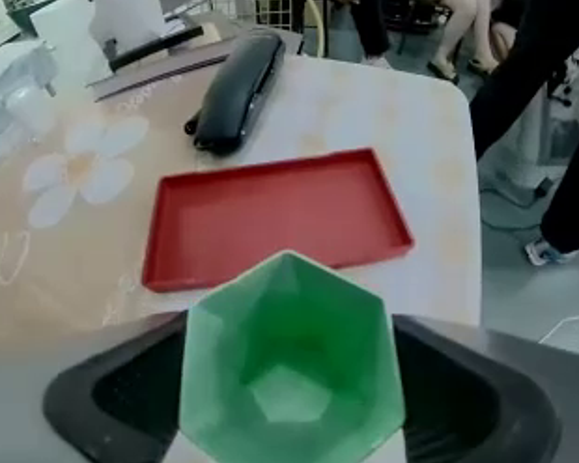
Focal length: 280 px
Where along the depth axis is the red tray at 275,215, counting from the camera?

22.7 centimetres

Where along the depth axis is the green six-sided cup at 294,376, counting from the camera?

15.2 centimetres

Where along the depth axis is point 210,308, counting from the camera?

10.6 centimetres

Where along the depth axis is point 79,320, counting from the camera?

19.3 centimetres

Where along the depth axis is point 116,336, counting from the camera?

8.2 centimetres

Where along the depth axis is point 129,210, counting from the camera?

24.3 centimetres

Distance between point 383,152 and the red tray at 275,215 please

12.5 centimetres

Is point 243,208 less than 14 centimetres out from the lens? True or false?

false

